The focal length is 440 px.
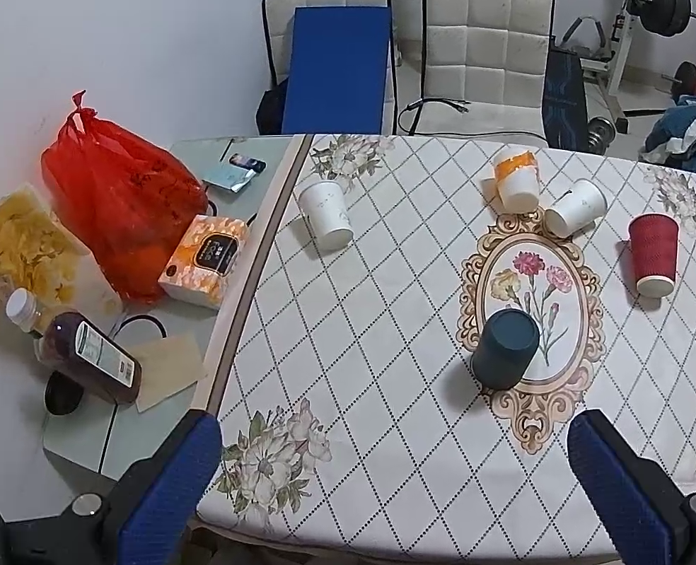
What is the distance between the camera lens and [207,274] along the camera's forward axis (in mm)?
607

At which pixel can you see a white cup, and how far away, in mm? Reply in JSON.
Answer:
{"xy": [577, 206], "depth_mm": 583}

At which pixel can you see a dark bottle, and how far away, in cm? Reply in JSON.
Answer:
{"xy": [89, 355], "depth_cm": 47.1}

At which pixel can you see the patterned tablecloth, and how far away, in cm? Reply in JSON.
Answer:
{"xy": [390, 344], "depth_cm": 56.9}

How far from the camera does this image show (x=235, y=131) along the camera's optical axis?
1.18 metres

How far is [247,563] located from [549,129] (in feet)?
6.20

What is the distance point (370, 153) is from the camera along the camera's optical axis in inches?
30.52

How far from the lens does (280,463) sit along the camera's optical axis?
0.50 m

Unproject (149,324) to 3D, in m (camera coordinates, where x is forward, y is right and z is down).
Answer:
(0.641, -0.317, 0.065)

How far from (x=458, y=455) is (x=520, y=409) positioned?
0.10m

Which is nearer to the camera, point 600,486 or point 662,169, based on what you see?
point 600,486

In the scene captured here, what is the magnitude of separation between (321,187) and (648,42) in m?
2.43

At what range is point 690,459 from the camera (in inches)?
16.01

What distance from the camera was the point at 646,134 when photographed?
1763mm

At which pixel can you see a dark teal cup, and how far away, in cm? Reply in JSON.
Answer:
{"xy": [506, 348], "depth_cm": 43.6}

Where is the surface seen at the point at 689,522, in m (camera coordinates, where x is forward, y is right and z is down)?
(0.056, 0.066, 0.048)

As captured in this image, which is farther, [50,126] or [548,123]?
[548,123]

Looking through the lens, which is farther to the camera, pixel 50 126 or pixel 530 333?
pixel 50 126

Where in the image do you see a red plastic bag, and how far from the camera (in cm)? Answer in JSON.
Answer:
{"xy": [121, 203], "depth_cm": 58.6}

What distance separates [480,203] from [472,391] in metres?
0.32

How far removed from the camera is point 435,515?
17.40 inches

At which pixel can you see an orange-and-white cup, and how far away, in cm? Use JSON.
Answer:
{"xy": [517, 182], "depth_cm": 61.6}

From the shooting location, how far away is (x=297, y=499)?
1.556 ft
